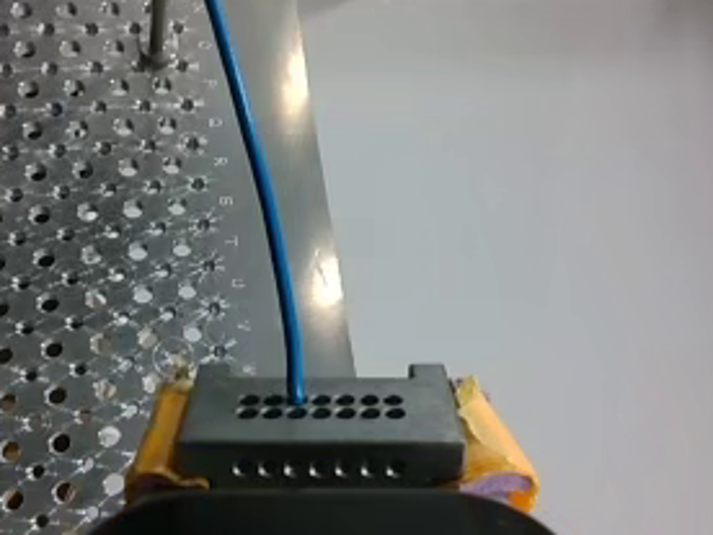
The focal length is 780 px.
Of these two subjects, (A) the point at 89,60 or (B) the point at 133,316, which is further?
(A) the point at 89,60

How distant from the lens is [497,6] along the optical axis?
52.66 inches

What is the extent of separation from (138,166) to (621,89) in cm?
114.9

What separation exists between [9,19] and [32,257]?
0.12 metres

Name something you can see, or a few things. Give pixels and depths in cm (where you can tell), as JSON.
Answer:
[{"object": "thin post", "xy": [158, 19], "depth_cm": 34.8}, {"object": "blue cable", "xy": [267, 202]}, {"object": "black connector", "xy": [319, 432]}]

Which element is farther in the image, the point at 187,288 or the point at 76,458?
the point at 187,288

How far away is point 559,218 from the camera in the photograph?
123.8cm

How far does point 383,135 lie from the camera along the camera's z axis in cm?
121.7

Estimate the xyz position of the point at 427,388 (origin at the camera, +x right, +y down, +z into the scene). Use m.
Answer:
(0.011, 0.019, 0.123)

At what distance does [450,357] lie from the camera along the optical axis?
3.704 feet

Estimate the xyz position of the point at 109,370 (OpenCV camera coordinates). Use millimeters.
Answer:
(-106, 44, 327)

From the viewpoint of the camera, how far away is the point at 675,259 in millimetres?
1265

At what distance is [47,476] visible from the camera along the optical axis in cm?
30.8

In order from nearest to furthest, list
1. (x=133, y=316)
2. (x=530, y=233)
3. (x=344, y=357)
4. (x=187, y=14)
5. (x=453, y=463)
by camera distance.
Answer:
(x=453, y=463) → (x=133, y=316) → (x=344, y=357) → (x=187, y=14) → (x=530, y=233)

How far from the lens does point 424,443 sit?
109 mm

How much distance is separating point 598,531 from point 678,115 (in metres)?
0.70

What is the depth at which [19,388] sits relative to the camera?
0.32 m

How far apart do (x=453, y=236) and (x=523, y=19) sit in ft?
1.37
